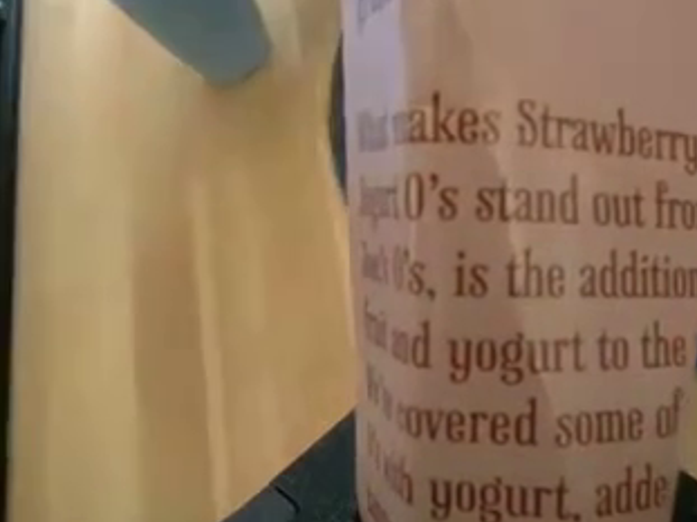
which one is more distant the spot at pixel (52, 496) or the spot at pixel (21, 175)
spot at pixel (21, 175)
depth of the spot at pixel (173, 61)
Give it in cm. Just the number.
54.1
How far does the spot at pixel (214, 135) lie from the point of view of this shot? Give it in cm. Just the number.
49.8
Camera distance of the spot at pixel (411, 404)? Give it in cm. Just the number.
5.2
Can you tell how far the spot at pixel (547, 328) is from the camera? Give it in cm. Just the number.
5.1
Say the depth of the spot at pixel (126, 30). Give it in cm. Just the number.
57.4
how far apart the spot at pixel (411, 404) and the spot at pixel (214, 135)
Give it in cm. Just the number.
46.5
